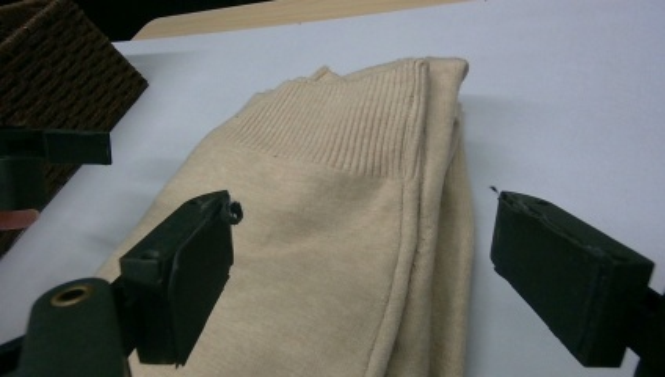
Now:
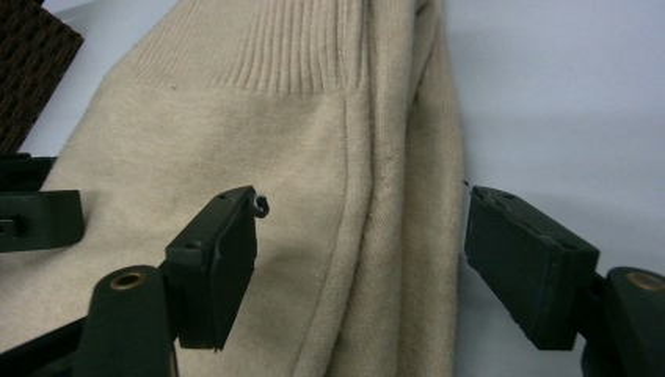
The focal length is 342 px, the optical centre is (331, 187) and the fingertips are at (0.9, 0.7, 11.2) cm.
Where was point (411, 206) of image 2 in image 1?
[437, 261]
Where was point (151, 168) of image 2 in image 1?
[254, 211]
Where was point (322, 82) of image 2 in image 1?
[387, 171]
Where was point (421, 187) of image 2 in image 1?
[442, 248]
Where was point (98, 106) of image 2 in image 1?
[205, 157]
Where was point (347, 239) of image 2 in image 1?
[401, 276]
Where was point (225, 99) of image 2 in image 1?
[318, 172]
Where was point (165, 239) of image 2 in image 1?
[264, 264]
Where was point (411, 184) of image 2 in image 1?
[438, 245]
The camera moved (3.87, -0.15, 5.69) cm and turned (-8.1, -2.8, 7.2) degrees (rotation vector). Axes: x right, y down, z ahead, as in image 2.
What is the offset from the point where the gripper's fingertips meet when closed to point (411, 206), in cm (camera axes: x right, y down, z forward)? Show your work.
In image 1: (437, 261)
Lens distortion: small
Corrected for the turn = (437, 261) rotated by (8.1, 2.8, -7.2) degrees = (459, 198)
Shift in x = 459 - 411 = 48 px
Pixels from centre = 459 - 331 = 128 px
Depth = (focal length * move right - pixels from centre * move ahead) / shift = (342 * 3.87 - 128 * 5.69) / 48 = (1323.54 - 728.32) / 48 = 595.22 / 48 = 12.4 cm
Right of the camera = (x - centre x) * depth / focal length = (411 - 331) * 12.4 / 342 = 2.9 cm
Down from the camera = (y - centre y) * depth / focal length = (206 - 187) * 12.4 / 342 = 0.7 cm
Offset = (right, down, depth) - fingertips = (2.9, 0.7, 12.4) - (0.9, 0.7, 11.2) = (2.0, 0.0, 1.2) cm
Between the fingers? maybe
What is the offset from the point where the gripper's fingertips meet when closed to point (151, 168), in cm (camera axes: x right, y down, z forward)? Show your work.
In image 1: (254, 211)
Lens distortion: small
Corrected for the turn = (254, 211) rotated by (8.1, 2.8, -7.2) degrees = (272, 171)
Shift in x = 272 - 151 = 121 px
Pixels from centre = 272 - 331 = -59 px
Depth = (focal length * move right - pixels from centre * move ahead) / shift = (342 * 3.87 - (-59) * 5.69) / 121 = (1323.54 - (-335.71)) / 121 = 1659.25 / 121 = 13.7 cm
Right of the camera = (x - centre x) * depth / focal length = (151 - 331) * 13.7 / 342 = -7.2 cm
Down from the camera = (y - centre y) * depth / focal length = (168 - 187) * 13.7 / 342 = -0.8 cm
Offset = (right, down, depth) - fingertips = (-7.2, -0.8, 13.7) - (0.9, 0.7, 11.2) = (-8.1, -1.5, 2.5) cm
Between the fingers? no
